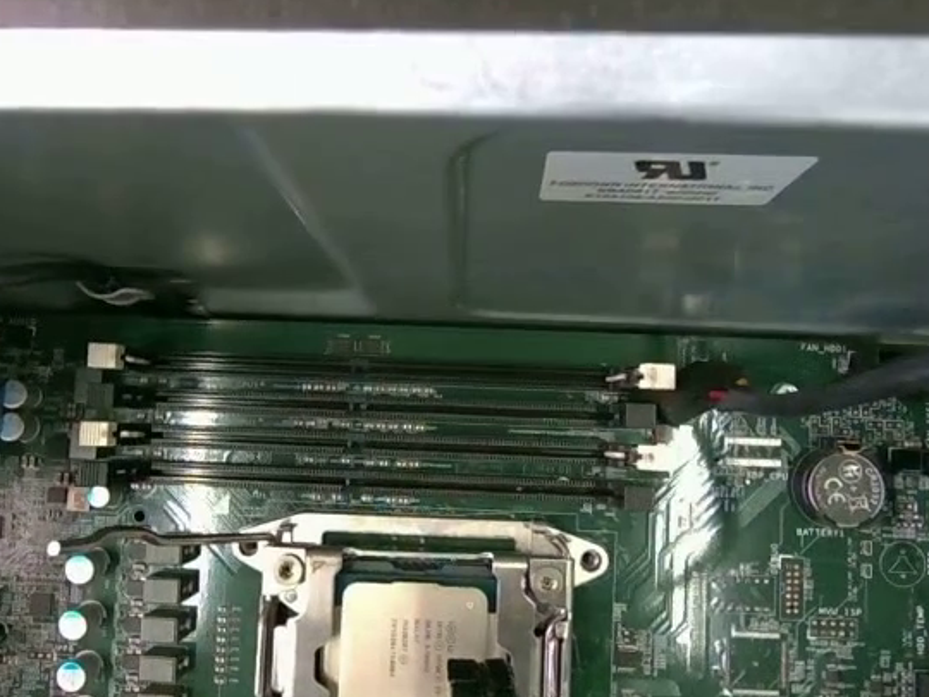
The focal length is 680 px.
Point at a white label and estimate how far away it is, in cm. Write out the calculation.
Location: (575, 178)
Edge pixels: (544, 174), (792, 182)
Span in the image = √((792 - 544)² + (182 - 174)²) = 248 px
Actual span ≈ 3.0 cm
Distance = focal length × actual span / span in the image = 680 × 3.0 / 248 = 8.2 cm
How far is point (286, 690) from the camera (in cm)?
17.7
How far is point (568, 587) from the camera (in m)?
0.180
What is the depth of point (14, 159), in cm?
9.3
